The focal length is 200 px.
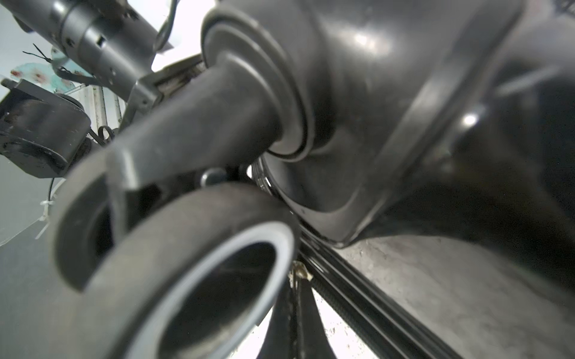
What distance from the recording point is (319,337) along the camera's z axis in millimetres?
64

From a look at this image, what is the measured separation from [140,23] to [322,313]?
0.29 m

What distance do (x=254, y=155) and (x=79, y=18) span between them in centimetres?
15.7

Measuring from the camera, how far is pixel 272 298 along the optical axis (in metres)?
0.07

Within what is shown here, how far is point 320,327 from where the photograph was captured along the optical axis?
6.8 centimetres

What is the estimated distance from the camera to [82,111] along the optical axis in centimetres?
27.0

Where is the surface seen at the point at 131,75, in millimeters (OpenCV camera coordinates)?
(-102, -63, 131)

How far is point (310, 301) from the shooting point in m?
0.08

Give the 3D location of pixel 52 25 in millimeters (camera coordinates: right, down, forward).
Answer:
(-145, -88, 124)

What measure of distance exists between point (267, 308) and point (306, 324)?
0.050ft

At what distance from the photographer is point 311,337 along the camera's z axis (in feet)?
0.21

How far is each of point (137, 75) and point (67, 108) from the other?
8.62 inches

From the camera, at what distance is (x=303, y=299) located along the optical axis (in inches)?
3.15

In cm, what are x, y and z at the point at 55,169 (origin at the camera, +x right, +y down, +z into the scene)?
(-29.6, -1.1, 25.5)

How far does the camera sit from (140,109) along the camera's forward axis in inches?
5.02

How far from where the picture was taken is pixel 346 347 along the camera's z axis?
8.64 inches

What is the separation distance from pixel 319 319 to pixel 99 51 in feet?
0.61
